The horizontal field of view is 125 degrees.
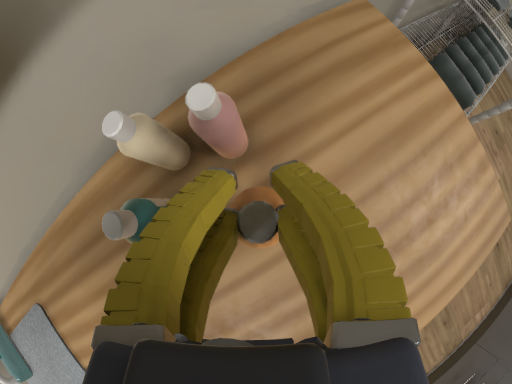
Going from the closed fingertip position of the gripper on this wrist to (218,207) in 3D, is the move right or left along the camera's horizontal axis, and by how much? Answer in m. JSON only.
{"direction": "left", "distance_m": 0.019}

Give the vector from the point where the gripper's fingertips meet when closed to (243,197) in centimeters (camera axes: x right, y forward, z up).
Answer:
(-1.0, 3.3, 0.0)

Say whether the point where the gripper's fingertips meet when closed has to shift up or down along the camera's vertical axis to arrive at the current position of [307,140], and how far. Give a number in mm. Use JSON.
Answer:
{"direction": "up", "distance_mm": 81}

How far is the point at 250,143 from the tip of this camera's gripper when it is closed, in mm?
211

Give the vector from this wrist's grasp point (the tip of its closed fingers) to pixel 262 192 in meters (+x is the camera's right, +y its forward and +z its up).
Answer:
(0.005, 0.033, 0.004)

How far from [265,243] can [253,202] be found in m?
0.049

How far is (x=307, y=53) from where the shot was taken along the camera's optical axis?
0.344 metres

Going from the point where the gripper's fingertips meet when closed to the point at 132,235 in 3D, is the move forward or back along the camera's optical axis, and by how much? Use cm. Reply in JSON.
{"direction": "forward", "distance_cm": 5.5}

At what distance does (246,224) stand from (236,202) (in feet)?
0.140

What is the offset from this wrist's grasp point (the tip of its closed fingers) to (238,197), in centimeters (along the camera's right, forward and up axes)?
(-1.4, 3.7, 0.0)

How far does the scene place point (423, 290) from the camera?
31.5 centimetres

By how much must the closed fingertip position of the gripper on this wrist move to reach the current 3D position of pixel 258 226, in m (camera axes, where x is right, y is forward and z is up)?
(0.001, -0.005, -0.017)

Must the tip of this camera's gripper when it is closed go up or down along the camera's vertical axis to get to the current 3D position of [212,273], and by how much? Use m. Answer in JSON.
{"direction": "down", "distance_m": 0.036}

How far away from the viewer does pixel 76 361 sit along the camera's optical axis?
344 millimetres

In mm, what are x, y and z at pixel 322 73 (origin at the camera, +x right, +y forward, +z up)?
(109, 341, 194)

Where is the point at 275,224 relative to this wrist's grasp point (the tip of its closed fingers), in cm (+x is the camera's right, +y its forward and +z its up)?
(1.2, -0.5, -1.5)

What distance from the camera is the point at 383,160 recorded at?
1.082ft

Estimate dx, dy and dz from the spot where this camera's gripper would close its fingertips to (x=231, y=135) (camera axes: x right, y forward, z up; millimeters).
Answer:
(-26, 93, 63)

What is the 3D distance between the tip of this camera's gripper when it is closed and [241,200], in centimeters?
3.4
